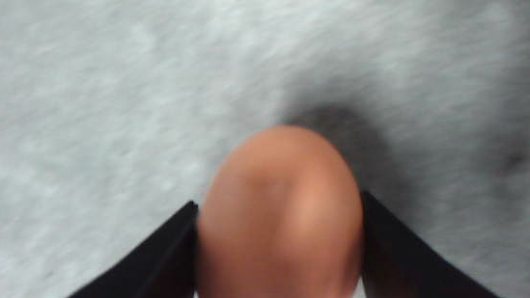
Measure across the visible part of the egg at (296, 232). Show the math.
True size ≈ 3.9 cm
Edge pixels: (197, 232), (362, 232)
Apparent size = 362 - 197 = 165 px
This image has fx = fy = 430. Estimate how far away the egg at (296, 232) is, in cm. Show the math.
Distance from the camera = focal length * true size / apparent size = 430 * 3.9 / 165 = 10.2 cm
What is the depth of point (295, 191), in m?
0.10
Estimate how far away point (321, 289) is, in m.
0.10
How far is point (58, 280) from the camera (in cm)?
15.2
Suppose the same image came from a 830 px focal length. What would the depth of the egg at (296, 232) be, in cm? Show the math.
Distance from the camera = focal length * true size / apparent size = 830 * 3.9 / 165 = 19.6 cm
